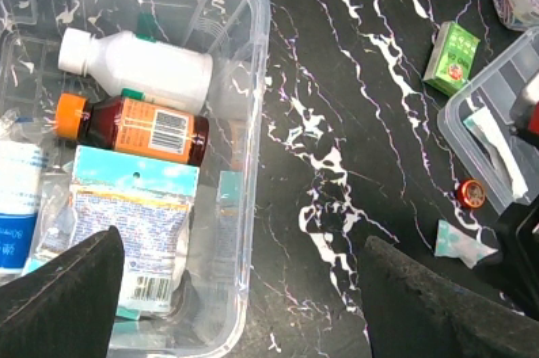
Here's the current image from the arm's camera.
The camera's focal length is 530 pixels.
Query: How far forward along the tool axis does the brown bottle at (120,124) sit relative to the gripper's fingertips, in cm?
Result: 16.5 centimetres or so.
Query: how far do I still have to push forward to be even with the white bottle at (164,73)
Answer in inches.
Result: The white bottle at (164,73) is 7.9 inches ahead.
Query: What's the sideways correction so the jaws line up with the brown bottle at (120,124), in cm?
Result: I'd say 7.9 centimetres left.
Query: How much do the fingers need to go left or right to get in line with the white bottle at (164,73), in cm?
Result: 5.3 centimetres left, more or less.
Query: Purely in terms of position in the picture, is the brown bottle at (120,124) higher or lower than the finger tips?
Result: In the picture, the brown bottle at (120,124) appears higher than the finger tips.
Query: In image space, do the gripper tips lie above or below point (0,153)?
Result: In the camera image, the gripper tips are below point (0,153).
